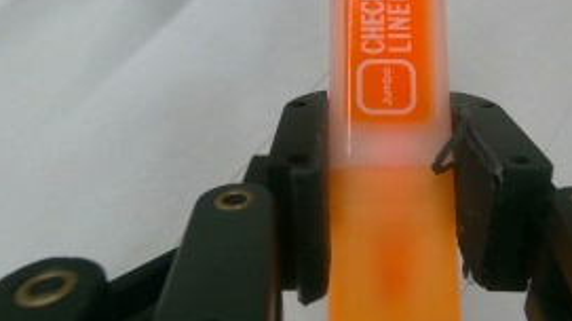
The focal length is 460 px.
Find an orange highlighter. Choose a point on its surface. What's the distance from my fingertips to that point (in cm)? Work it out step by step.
Where the fingertips would meet: pixel (377, 155), depth ≈ 10.8 cm
Orange highlighter: pixel (395, 313), depth ≈ 8.0 cm
Forward = object depth − fingertip depth = 8.0 − 10.8 = -2.8 cm
Right of the fingertips ≈ 0.2 cm
Down from the fingertips ≈ 2.9 cm
Distance = √(forward² + right² + down²) = √((-2.8)² + 0.2² + 2.9²) = 4.0 cm
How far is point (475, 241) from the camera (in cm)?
7.9
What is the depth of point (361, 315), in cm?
8.0
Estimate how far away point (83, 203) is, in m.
0.17
